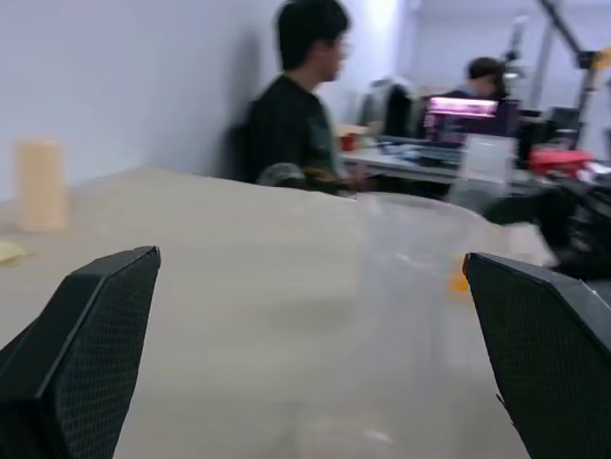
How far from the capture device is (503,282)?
89mm

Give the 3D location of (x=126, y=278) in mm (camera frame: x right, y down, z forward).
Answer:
(-32, 9, 79)

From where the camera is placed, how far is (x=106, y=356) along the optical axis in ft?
0.23

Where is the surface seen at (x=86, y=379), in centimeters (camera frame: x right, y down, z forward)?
(-3.1, 2.2, 6.4)

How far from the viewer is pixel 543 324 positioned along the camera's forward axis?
3.00 inches

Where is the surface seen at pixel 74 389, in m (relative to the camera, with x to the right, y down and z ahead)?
(-0.032, 0.022, 0.060)

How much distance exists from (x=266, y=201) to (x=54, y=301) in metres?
0.71

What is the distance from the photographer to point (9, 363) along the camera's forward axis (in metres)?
0.06

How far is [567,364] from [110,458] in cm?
7.3

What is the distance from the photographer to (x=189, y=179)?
82.9 cm

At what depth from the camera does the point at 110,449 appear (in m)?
0.07

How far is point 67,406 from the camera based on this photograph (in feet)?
0.19

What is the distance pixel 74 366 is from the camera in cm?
6.1

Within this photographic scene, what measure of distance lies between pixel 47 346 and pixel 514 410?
7.8cm

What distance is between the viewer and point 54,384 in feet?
0.18
